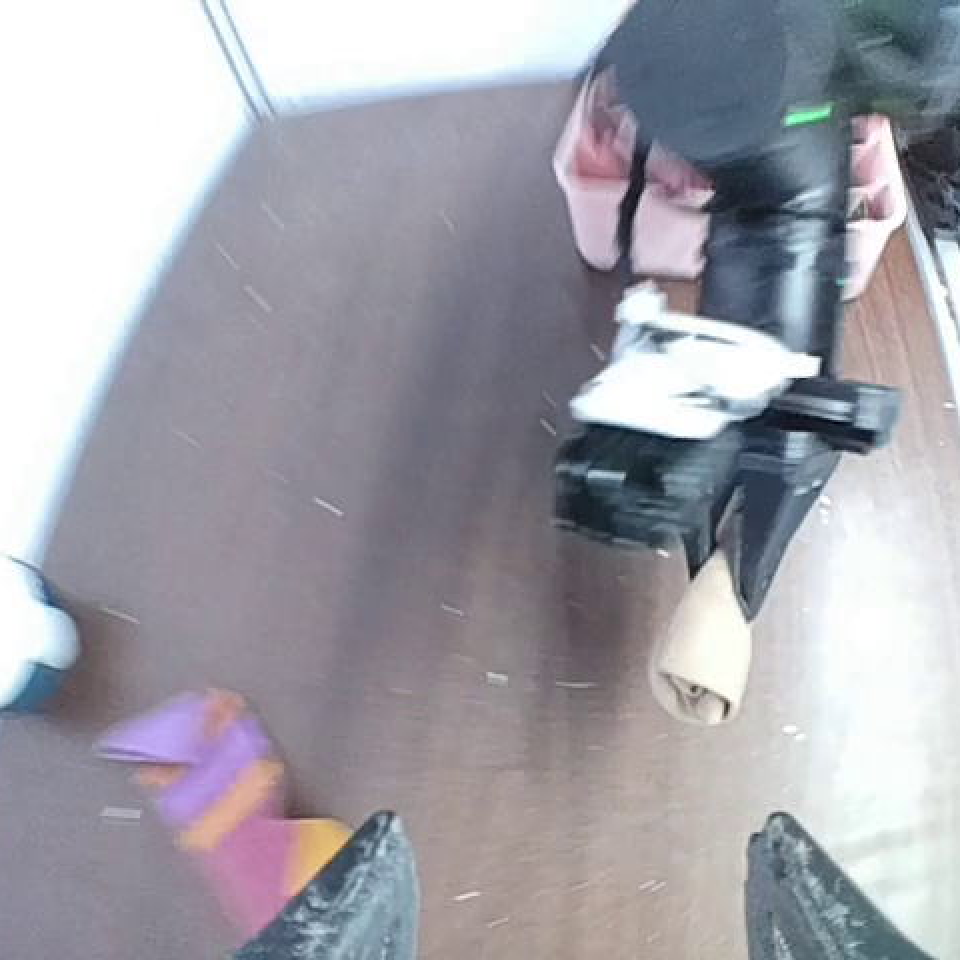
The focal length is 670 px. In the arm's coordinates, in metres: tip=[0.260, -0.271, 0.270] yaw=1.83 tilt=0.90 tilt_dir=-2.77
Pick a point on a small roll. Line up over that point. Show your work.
Small roll: at (701, 665)
Going straight down, the gripper lands at: (649, 826)
Error right in the image: about 0.025 m
Error up in the image: about 0.061 m
Image right, in the arm's axes = (cos(yaw), sin(yaw)) = (cos(1.83), sin(1.83)) = (-0.256, 0.967)
Image up, in the arm's axes = (-sin(yaw), cos(yaw)) = (-0.967, -0.256)
Move = error right * image right + error up * image up = 0.025 * (-0.256, 0.967) + 0.061 * (-0.967, -0.256) = (-0.065, 0.009) m
Goal = tip + move = (0.260, -0.271) + (-0.065, 0.009) = (0.195, -0.262) m
Distance to move = sqrt((-0.065)^2 + 0.009^2) = 0.066 m
Lined up before the move (within 0.02 m)? 0.066 >= 0.02, so no
